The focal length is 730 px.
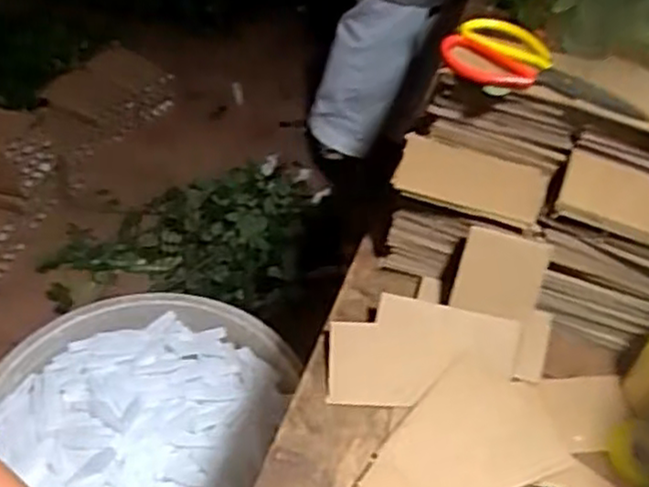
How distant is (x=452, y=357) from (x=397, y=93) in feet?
3.993

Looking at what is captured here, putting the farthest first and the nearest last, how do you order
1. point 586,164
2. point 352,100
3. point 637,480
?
point 352,100
point 586,164
point 637,480

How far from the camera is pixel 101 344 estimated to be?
1.247 m

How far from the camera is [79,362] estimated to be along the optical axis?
1223 mm

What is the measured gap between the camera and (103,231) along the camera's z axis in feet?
6.065

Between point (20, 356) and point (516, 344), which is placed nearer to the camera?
point (516, 344)

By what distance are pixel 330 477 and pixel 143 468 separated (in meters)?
0.544

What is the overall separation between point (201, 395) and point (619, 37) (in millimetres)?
861

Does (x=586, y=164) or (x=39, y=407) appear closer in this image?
(x=586, y=164)

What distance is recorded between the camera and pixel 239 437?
43.82 inches

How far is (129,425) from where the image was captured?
113.3 cm

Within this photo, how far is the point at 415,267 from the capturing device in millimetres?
781

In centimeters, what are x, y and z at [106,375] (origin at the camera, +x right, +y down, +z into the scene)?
(-36.2, 22.0, 120.9)

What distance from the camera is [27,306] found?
1.787m

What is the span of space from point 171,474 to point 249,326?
0.291 meters

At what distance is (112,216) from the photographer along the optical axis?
74.64 inches

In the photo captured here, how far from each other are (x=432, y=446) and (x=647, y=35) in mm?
791

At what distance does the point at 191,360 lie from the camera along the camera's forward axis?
4.036ft

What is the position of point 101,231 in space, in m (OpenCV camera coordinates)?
(-0.566, -0.030, 1.849)

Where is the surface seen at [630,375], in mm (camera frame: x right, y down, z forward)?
(300, 129, 724)

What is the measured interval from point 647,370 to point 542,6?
2.147ft

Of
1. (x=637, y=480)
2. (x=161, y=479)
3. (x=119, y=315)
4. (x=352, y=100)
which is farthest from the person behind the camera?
(x=352, y=100)

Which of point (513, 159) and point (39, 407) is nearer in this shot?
point (513, 159)
